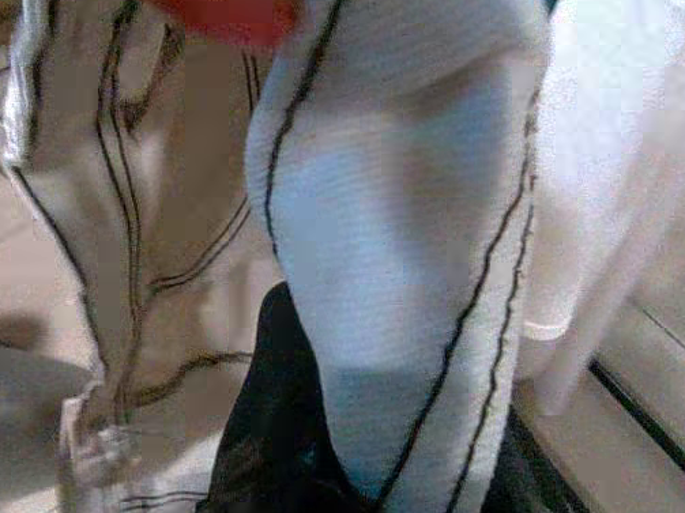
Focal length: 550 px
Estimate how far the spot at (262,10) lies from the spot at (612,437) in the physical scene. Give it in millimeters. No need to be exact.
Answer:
788 millimetres
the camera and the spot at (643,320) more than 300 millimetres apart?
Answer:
Yes
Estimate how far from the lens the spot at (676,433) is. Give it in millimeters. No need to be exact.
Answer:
717 millimetres
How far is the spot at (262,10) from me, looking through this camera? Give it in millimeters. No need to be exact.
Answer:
66 millimetres
